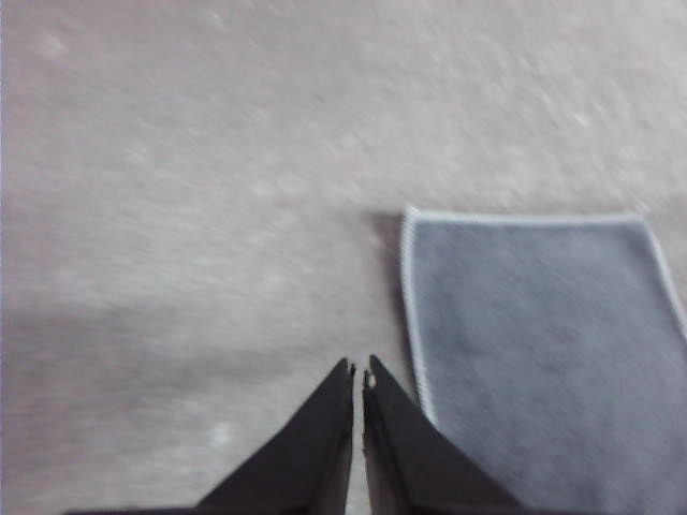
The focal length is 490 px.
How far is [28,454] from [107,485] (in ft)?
0.110

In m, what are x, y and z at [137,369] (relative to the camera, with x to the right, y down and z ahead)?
(-0.101, 0.052, 0.226)

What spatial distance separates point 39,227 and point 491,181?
0.979 ft

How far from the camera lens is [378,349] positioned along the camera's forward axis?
279 millimetres

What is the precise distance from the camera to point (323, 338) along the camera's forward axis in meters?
0.269

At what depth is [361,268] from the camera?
0.979 ft

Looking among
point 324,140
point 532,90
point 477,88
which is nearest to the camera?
point 324,140

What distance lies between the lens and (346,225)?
0.308 meters

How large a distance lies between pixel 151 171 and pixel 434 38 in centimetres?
28.5

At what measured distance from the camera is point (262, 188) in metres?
0.295

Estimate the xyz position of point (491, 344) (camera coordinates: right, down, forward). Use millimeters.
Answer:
(85, 56, 311)

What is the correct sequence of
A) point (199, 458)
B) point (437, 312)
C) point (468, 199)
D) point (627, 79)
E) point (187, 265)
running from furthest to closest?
1. point (627, 79)
2. point (468, 199)
3. point (437, 312)
4. point (187, 265)
5. point (199, 458)

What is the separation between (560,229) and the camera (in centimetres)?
38.5

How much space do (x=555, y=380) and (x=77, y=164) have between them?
1.017ft

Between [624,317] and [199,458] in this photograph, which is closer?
[199,458]

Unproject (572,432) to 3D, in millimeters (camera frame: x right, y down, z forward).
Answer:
(133, 109, 304)

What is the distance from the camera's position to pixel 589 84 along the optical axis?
509 mm

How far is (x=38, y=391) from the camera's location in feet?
0.679

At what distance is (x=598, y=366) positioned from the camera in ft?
1.113

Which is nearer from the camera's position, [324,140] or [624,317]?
[324,140]

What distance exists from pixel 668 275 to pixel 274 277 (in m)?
0.328

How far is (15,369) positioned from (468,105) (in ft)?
1.179

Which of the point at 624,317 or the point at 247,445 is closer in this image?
the point at 247,445
